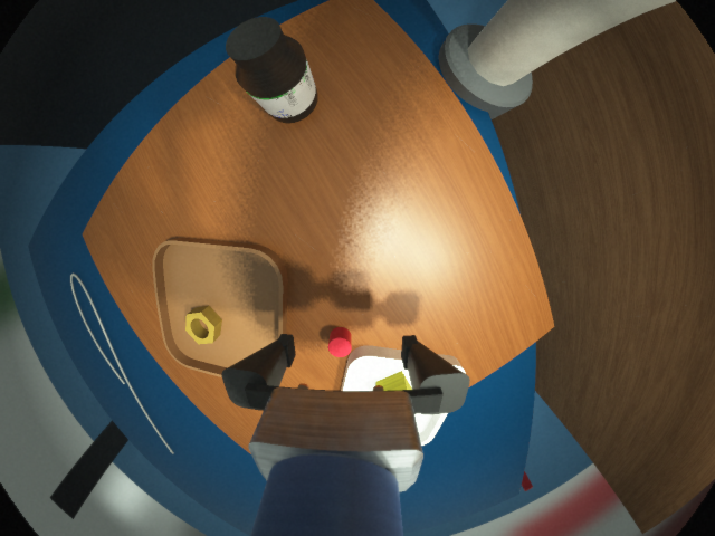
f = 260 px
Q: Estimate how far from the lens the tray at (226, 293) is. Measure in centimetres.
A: Roughly 22 cm
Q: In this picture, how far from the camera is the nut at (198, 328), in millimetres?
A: Roughly 217 mm
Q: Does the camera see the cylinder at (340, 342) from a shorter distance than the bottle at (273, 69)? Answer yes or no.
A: No
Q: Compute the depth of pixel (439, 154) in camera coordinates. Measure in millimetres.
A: Roughly 192 mm
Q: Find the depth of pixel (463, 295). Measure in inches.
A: Roughly 9 in
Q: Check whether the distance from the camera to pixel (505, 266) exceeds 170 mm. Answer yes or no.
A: Yes
